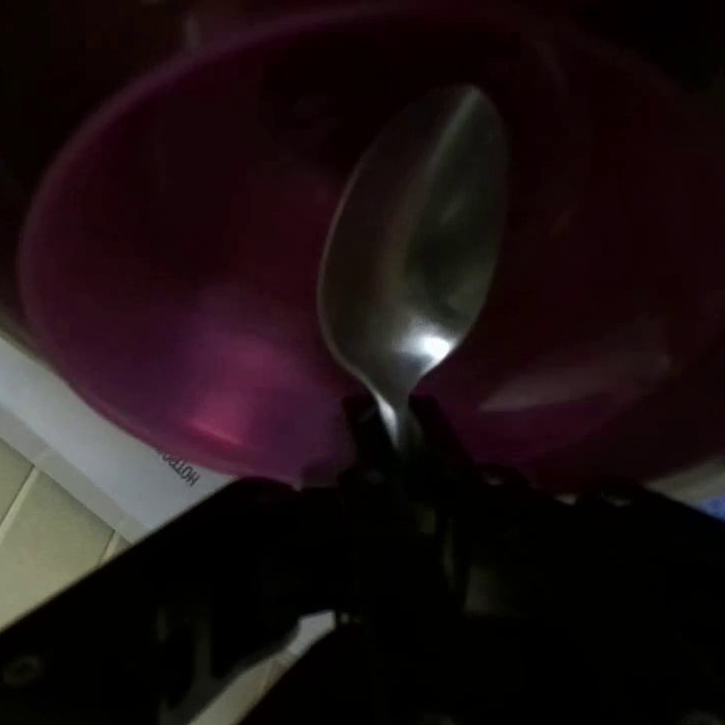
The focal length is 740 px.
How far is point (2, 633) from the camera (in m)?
0.090
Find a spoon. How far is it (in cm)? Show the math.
Position in the image: (418, 232)
Endpoints: (330, 232), (490, 287)
Apparent span = √((490 - 330)² + (287 - 232)²) = 169 px
True span ≈ 3.5 cm
Depth = focal length × true span / apparent span = 740 × 3.5 / 169 = 15.3 cm
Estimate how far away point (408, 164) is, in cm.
14.3
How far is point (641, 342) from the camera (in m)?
0.132
